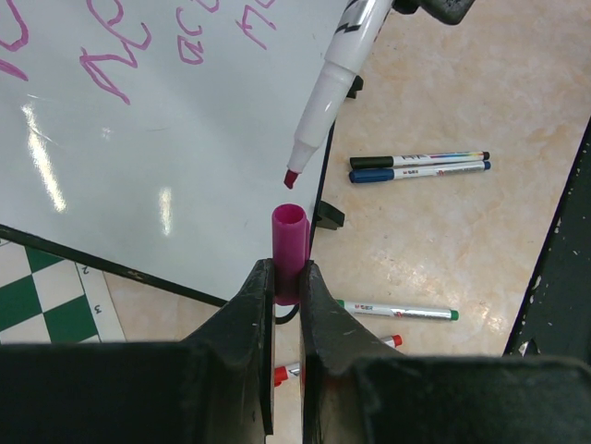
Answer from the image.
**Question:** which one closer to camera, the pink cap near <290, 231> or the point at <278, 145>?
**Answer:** the pink cap near <290, 231>

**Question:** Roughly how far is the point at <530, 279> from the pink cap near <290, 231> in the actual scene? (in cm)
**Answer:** about 33.5 cm

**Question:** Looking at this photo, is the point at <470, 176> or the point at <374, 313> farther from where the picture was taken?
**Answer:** the point at <470, 176>

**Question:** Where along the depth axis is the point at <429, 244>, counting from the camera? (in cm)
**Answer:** about 37.5 cm

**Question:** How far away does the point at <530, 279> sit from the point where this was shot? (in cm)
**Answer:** about 37.1 cm

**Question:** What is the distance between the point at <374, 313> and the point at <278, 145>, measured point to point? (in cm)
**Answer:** about 16.2 cm

